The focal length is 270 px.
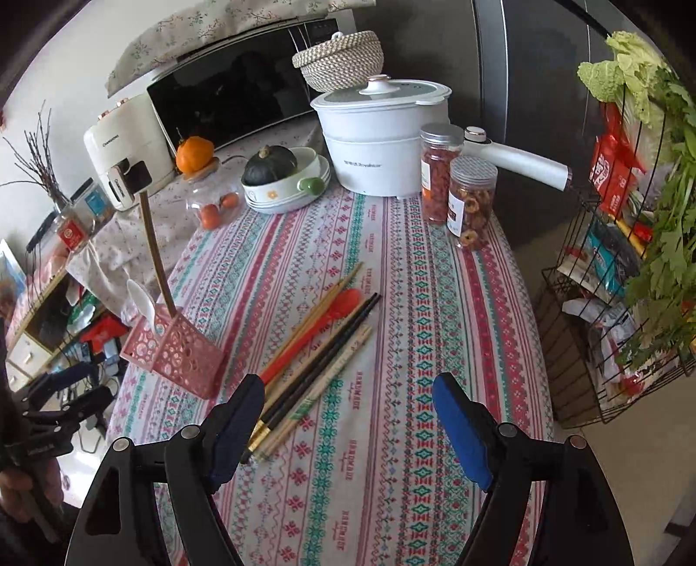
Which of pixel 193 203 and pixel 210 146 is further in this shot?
pixel 193 203

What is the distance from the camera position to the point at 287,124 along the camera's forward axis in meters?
0.542

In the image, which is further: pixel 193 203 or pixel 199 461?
pixel 193 203

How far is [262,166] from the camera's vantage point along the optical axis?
39.7cm

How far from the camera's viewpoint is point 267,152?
0.398 meters

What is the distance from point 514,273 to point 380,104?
28.0 cm

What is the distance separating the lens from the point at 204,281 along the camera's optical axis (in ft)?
1.298

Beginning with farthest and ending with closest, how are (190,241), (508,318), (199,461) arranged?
(190,241) > (508,318) > (199,461)

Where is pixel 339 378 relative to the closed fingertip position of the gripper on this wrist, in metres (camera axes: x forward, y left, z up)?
(0.139, 0.012, -0.037)

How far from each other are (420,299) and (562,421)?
1.383ft

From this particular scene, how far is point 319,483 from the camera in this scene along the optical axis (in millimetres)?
207

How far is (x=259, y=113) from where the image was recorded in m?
0.468

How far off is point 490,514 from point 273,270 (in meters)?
0.381

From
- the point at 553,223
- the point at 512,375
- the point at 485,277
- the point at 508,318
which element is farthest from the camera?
the point at 553,223

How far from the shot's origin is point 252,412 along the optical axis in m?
0.094

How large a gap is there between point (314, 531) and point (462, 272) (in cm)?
33.2

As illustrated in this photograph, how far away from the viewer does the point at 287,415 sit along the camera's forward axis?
252 mm

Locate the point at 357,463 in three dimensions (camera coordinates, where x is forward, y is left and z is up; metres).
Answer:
(0.214, -0.007, -0.142)

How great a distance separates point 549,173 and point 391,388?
36.0 cm

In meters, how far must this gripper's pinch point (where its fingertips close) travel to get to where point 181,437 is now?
0.084

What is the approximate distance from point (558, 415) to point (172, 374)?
2.122 feet

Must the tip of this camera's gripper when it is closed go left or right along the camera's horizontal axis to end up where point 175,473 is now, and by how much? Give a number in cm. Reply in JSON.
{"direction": "left", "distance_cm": 4.8}

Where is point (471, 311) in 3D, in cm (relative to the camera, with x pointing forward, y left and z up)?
(28.2, -13.8, -0.6)

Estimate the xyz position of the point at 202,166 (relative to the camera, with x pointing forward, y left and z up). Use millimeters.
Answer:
(394, 275, 261)

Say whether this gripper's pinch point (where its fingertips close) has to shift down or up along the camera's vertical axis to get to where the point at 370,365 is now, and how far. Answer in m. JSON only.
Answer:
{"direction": "down", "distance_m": 0.024}

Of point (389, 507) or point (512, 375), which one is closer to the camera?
point (389, 507)

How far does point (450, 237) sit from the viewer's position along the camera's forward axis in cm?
35.5
